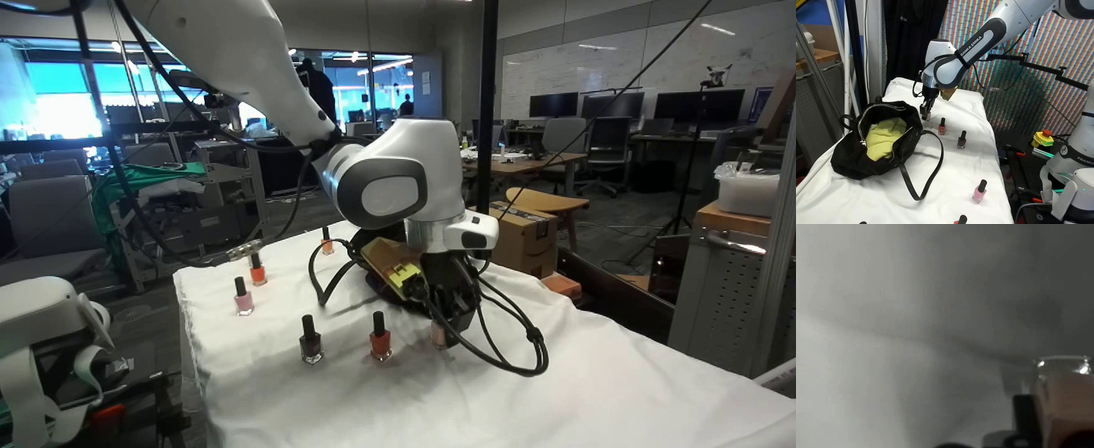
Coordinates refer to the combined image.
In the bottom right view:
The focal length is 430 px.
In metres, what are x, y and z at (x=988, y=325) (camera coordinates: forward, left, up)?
(0.180, -0.018, 0.004)

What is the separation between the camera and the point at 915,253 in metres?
0.17

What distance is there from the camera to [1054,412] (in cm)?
13.4

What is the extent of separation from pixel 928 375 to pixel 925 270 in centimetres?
4.6

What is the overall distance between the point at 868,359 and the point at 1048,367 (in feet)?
0.25

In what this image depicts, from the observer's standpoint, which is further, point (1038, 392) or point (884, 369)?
point (884, 369)

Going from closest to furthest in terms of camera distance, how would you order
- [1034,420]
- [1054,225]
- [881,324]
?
[1034,420] → [1054,225] → [881,324]

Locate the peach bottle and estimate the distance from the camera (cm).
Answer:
(1080, 404), 13.6 cm

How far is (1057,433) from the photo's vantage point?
131mm

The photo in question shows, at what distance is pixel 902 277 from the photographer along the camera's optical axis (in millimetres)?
176

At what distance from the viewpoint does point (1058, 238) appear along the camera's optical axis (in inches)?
6.50

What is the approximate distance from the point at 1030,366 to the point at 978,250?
53 mm

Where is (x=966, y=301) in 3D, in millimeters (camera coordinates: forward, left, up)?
(177, -9, 14)

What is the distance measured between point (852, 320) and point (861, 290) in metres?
0.01

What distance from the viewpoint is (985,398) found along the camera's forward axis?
191mm

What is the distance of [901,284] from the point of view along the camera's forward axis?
17.7 cm

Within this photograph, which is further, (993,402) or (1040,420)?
(993,402)

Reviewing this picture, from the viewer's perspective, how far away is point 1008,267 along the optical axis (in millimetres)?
171
